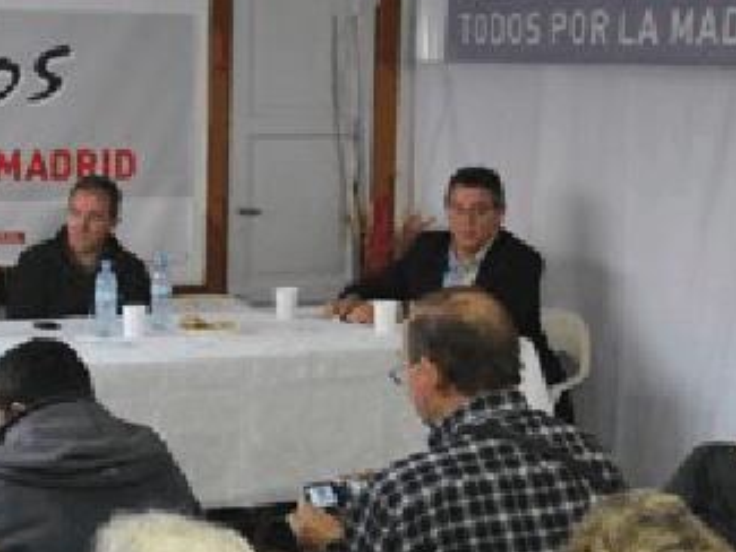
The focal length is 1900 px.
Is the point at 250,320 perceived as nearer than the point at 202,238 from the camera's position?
Yes

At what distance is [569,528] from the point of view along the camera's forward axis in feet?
9.02

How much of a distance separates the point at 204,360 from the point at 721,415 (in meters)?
2.17

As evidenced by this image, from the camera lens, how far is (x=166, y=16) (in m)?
6.81

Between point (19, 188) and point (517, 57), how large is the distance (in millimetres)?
1781

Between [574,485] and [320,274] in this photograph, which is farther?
[320,274]

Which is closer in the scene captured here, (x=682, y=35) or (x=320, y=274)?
(x=682, y=35)

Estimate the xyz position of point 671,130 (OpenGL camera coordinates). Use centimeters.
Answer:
(96, 47, -638)

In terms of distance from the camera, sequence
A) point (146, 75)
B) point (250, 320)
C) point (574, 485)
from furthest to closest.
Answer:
point (146, 75) > point (250, 320) > point (574, 485)

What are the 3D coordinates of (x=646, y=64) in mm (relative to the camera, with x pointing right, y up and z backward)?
(861, 665, -6189)

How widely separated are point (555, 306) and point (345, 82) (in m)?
1.17

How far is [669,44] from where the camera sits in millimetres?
6058

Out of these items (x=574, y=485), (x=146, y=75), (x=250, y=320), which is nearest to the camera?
(x=574, y=485)

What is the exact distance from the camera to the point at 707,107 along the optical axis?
245 inches

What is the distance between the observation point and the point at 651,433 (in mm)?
6562

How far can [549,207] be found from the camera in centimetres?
694

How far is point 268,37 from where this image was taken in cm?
707

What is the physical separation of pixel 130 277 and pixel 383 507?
3.20 metres

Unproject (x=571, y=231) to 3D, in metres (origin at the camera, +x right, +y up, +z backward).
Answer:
(0.70, 0.15, -6.85)

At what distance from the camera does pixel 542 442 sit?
2.81m

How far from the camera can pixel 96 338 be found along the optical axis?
16.1 feet

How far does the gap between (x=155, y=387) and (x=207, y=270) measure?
2420 mm

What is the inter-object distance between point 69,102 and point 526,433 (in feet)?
13.6
